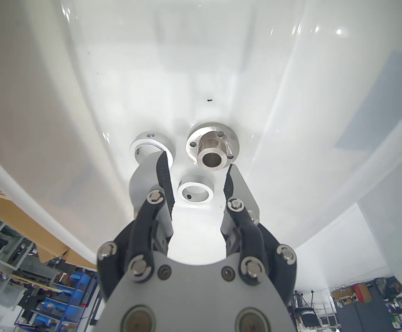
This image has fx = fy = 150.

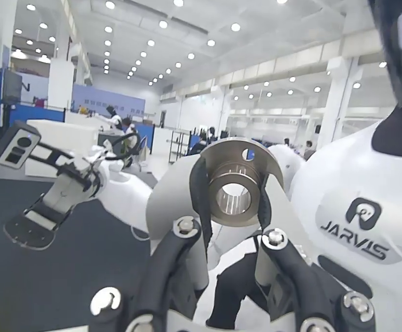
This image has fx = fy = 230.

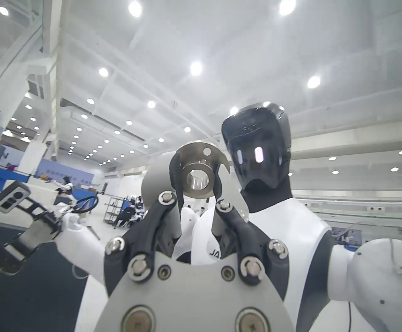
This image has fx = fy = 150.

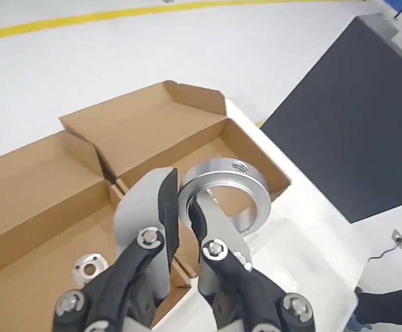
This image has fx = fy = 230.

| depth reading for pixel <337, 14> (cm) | 437.6 |
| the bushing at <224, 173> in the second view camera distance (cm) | 12.5 |
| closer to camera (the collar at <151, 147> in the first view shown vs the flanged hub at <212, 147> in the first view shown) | flanged hub |
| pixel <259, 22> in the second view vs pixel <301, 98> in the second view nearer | pixel <259, 22> in the second view |
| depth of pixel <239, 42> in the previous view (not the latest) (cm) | 277.5 |
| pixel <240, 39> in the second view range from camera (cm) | 646.1 |
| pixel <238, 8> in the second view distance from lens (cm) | 520.0 |
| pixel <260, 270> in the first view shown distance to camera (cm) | 5.9 |
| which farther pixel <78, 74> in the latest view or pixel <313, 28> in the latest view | pixel <313, 28> in the latest view |
